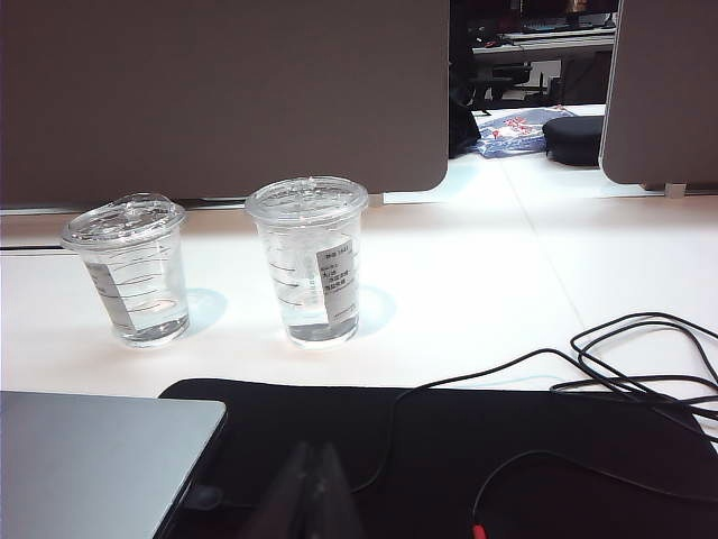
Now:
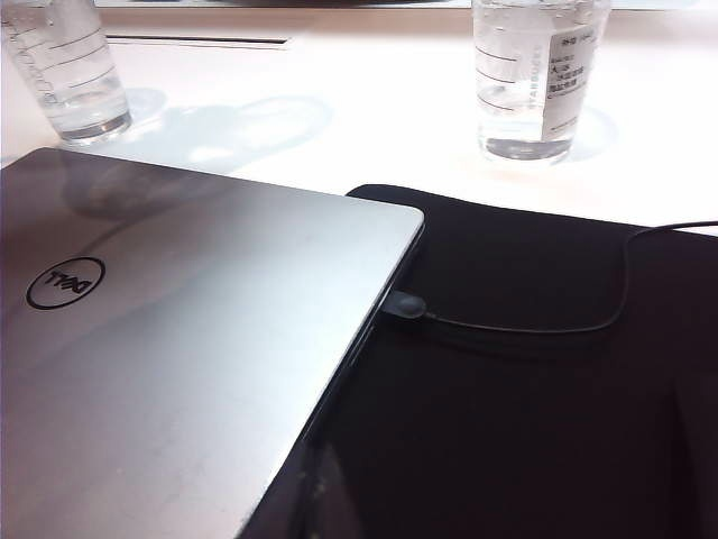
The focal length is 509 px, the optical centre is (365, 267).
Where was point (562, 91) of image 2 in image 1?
[336, 288]
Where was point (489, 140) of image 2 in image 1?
[293, 327]
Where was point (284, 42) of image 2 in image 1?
hidden
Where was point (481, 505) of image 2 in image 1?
out of view
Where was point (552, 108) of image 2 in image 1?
[331, 301]
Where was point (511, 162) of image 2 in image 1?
[313, 343]
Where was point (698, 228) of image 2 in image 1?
[448, 384]
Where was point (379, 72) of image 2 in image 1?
[208, 269]
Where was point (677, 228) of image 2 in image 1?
[431, 386]
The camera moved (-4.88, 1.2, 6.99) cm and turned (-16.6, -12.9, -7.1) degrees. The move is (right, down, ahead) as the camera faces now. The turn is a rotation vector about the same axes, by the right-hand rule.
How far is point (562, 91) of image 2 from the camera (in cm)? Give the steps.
Match in image 1: (336, 288)
Lens distortion: small
Corrected for the turn = (336, 288) rotated by (16.6, 12.9, 7.1) degrees = (460, 140)
Disparity in x = 460 - 562 = -102 px
Pixels from centre = 460 - 365 = 95 px
Depth = (focal length * move right - pixels from centre * move ahead) / disparity = (509 * (-4.88) - 95 * 6.99) / (-102) = (-2483.92 - 664.05) / (-102) = -3147.97 / (-102) = 30.9 cm
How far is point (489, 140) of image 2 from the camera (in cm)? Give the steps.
Match in image 1: (293, 327)
Lens distortion: small
Corrected for the turn = (293, 327) rotated by (16.6, 12.9, 7.1) degrees = (411, 176)
Disparity in x = 411 - 489 = -78 px
Pixels from centre = 411 - 365 = 46 px
Depth = (focal length * move right - pixels from centre * move ahead) / disparity = (509 * (-4.88) - 46 * 6.99) / (-78) = (-2483.92 - 321.54) / (-78) = -2805.46 / (-78) = 36.0 cm
